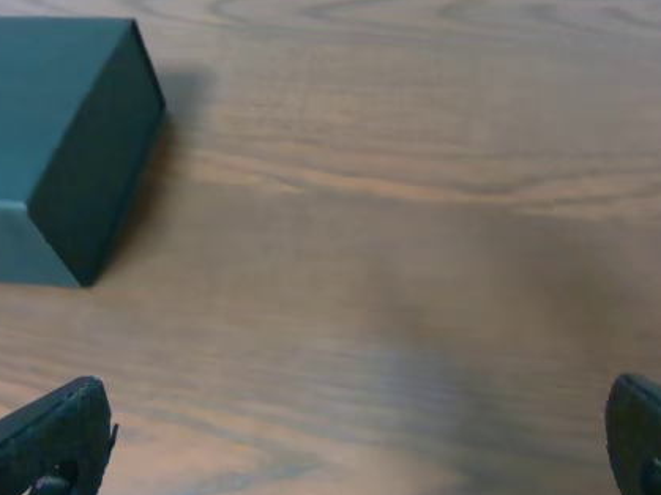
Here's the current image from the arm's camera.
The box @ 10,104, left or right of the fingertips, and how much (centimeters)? 20.3 centimeters to the left
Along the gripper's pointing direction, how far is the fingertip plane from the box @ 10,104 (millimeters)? around 230 millimeters
